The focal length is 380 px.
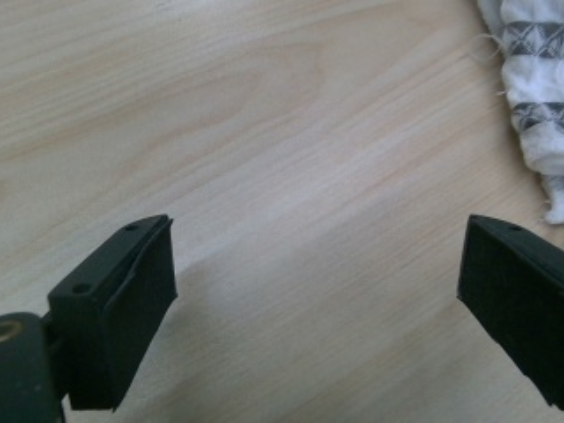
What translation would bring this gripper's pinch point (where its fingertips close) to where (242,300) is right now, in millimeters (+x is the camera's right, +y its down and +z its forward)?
(-21, 20, 6)

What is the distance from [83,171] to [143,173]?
0.020m

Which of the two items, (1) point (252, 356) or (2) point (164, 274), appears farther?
(1) point (252, 356)

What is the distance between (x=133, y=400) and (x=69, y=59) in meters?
0.124

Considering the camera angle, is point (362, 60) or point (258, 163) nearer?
point (258, 163)

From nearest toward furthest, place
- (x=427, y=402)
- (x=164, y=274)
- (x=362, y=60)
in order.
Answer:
(x=164, y=274), (x=427, y=402), (x=362, y=60)

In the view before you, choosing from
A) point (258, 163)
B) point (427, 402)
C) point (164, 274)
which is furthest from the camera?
point (258, 163)

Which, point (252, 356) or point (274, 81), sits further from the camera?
point (274, 81)

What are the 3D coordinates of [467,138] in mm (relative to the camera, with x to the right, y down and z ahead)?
(72, -28, 148)

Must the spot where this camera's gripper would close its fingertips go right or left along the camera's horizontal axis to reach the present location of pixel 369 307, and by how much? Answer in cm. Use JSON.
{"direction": "right", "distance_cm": 1.9}

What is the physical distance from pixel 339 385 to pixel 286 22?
5.52 inches

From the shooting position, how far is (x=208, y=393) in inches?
4.31

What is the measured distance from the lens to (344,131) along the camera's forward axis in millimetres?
144

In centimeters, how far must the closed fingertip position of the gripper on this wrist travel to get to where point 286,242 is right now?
1.6

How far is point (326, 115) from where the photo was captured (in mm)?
146

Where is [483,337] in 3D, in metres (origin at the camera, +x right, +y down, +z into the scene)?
(0.064, 0.040, 0.122)

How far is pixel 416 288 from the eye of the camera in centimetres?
12.5

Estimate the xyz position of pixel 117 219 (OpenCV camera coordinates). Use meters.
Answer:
(-0.054, 0.003, 0.125)

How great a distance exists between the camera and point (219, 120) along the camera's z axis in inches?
5.54

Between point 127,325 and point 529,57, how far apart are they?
0.523 ft

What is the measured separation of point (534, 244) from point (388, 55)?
0.356 feet

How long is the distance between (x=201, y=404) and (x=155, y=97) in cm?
10.6

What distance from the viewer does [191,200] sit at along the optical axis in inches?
5.09

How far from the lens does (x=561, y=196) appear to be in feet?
0.447

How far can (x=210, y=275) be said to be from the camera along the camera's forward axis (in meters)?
0.121

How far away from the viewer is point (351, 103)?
0.149 metres

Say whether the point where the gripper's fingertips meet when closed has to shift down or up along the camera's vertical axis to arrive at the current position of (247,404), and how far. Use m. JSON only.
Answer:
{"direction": "down", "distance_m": 0.048}
